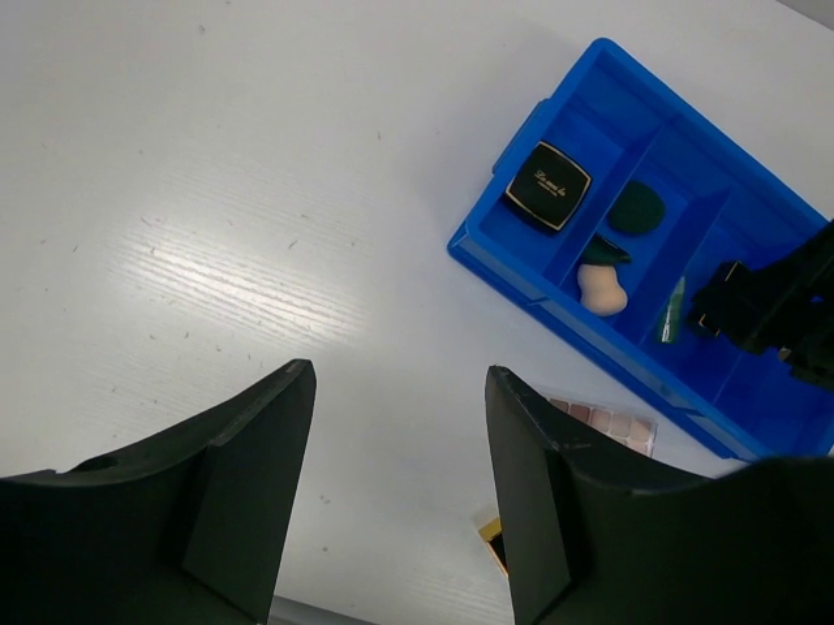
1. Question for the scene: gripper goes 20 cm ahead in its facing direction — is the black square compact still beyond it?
Yep
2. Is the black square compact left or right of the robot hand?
Right
